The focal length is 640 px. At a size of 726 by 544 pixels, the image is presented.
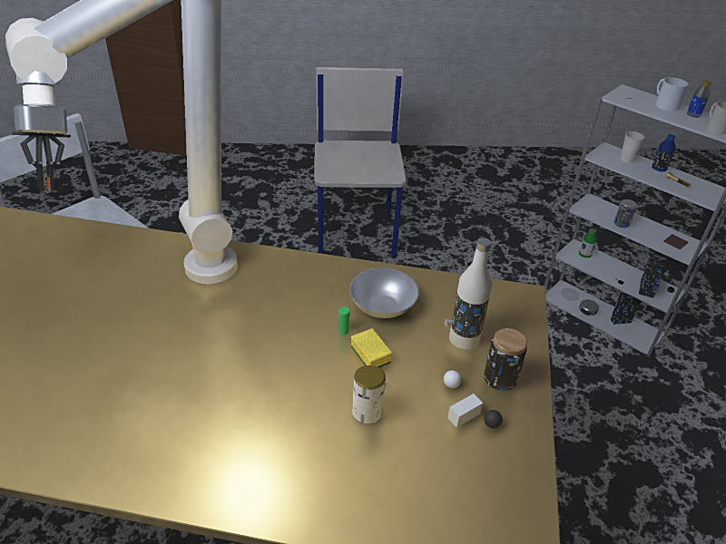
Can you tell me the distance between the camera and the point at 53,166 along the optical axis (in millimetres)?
1416

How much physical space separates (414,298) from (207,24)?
2.635ft

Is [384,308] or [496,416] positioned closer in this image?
[496,416]

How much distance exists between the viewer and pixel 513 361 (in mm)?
1396

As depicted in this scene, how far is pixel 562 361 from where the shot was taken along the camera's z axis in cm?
280.7

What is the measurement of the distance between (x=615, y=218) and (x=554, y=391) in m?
0.772

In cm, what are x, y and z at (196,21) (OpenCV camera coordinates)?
(-34.4, -51.8, 131.9)

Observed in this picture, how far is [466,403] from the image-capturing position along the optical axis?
1.385m

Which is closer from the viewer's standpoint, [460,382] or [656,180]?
[460,382]

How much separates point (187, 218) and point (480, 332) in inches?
31.12

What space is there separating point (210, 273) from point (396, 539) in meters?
0.848

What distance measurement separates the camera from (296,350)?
5.042ft

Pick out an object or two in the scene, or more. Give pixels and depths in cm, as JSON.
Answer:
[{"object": "can", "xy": [368, 393], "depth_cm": 131.1}, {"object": "block", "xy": [465, 410], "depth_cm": 137.0}, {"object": "ball", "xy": [493, 419], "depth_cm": 135.9}, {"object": "cylinder", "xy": [343, 320], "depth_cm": 155.0}]

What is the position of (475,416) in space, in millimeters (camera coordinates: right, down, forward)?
(249, 319, 1406)

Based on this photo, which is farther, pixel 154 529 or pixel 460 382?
pixel 154 529

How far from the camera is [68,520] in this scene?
2.149 m

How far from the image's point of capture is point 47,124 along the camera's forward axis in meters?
1.377

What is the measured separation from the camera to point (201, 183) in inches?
60.92
